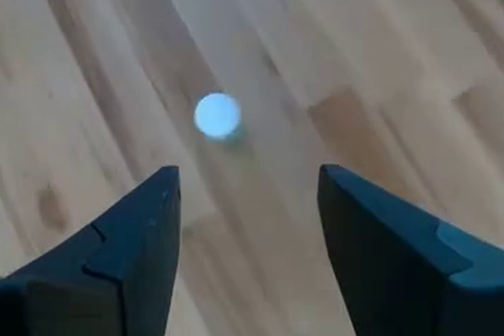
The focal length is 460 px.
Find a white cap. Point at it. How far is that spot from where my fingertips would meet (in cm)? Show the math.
Where the fingertips would meet: pixel (256, 182), depth ≈ 10.9 cm
White cap: pixel (219, 112), depth ≈ 27.3 cm
Forward = object depth − fingertip depth = 27.3 − 10.9 = 16.4 cm
Right of the fingertips ≈ -0.7 cm
Down from the fingertips ≈ -1.4 cm
Distance = √(forward² + right² + down²) = √(16.4² + (-0.7)² + (-1.4)²) = 16.5 cm
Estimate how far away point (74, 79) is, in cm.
35.3
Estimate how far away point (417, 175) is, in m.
0.309
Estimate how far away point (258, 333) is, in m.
0.300
